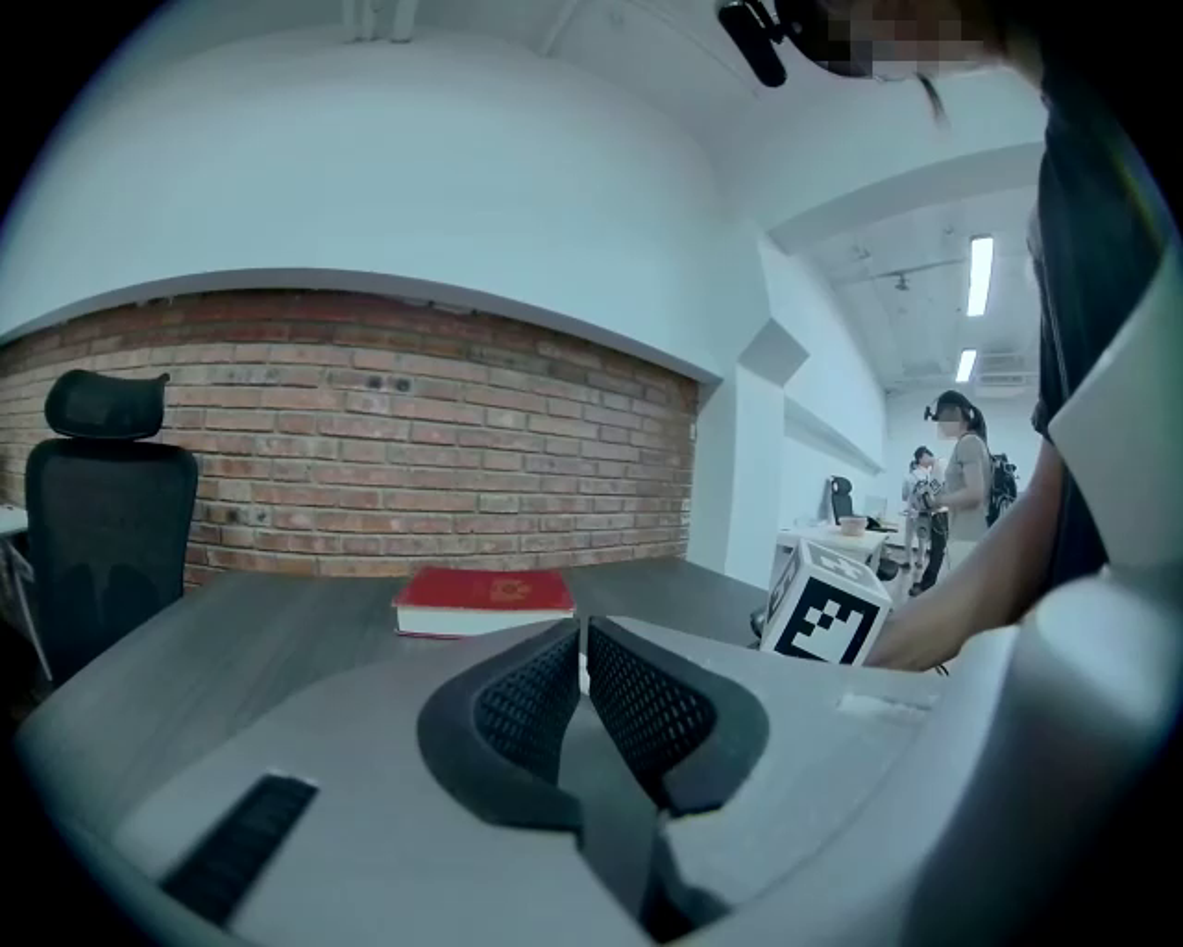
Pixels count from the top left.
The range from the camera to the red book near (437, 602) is 0.387 m.
